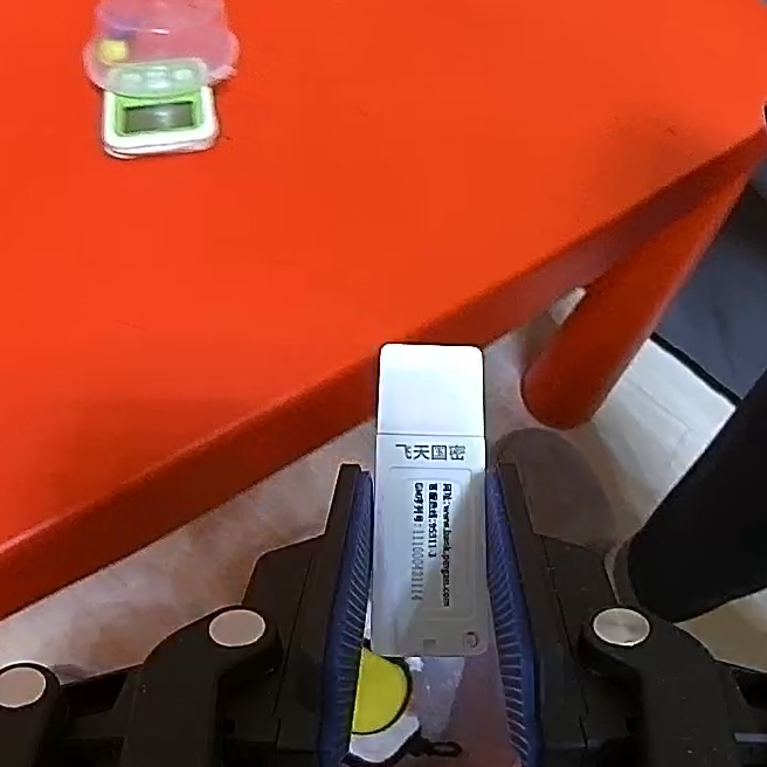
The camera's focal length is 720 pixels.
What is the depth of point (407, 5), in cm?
31.7
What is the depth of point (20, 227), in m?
0.205
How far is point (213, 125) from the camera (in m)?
0.239
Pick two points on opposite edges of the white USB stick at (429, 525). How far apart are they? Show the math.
True size: about 5.6 cm
Endpoints: (429, 346), (429, 655)
Size in the image = 655 - 346 = 309 px
